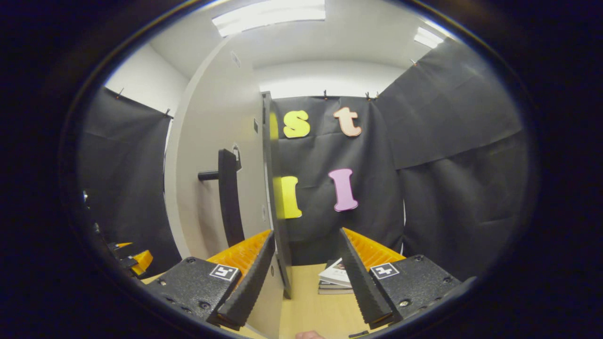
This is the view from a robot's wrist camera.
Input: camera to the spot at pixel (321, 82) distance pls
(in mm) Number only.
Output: 1233
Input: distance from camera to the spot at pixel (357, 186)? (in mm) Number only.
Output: 978
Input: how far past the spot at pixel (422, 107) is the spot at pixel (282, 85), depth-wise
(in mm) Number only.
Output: 654
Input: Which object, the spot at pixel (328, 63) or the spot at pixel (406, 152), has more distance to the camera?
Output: spot at pixel (328, 63)
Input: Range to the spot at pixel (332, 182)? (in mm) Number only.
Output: 1006
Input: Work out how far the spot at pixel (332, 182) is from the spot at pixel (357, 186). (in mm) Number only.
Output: 172
